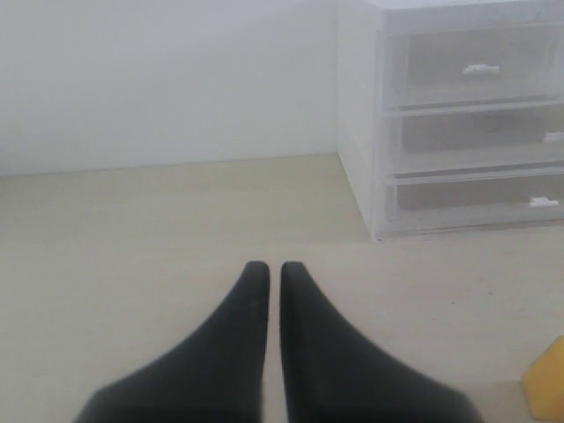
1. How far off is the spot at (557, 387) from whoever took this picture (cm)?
Estimated at 30.2 cm.
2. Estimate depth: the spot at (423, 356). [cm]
That's 36.0 cm.
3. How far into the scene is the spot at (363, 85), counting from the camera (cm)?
The camera is 46.7 cm from the spot at (363, 85).
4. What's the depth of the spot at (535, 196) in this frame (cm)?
Close to 48.2 cm.
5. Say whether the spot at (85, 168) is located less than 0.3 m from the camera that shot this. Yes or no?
No.
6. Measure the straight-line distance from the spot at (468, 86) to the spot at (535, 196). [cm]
My estimate is 15.8 cm.
